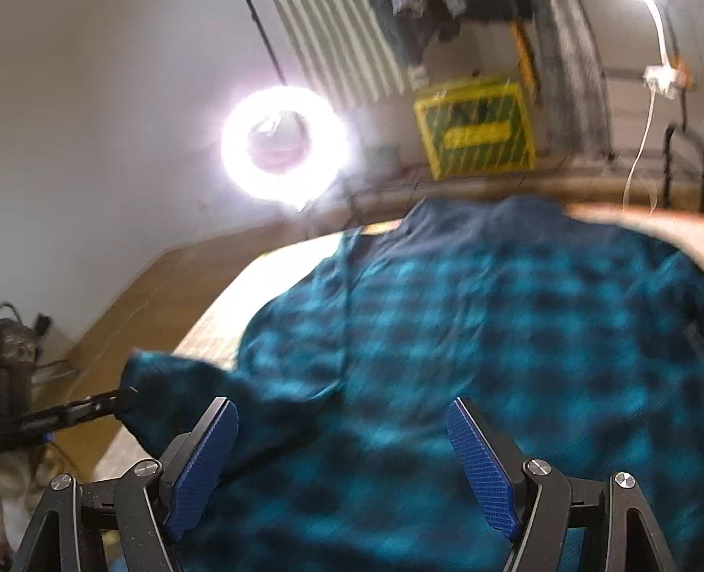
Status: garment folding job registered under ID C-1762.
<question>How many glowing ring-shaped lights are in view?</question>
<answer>There is one glowing ring-shaped light.</answer>
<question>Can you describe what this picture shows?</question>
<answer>A blue-green checked shirt is spread out on a table in front of a two-fingered gripper, with a bright ring light and a yellow crate-like object in the background.</answer>
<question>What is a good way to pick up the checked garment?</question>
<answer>Pinch a fold of the fabric gently and lift it slowly so that it doesn't snag or bunch up.</answer>
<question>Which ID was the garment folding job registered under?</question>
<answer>The job was registered under ID C-1762.</answer>
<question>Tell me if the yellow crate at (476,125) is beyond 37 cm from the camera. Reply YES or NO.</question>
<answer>YES.</answer>
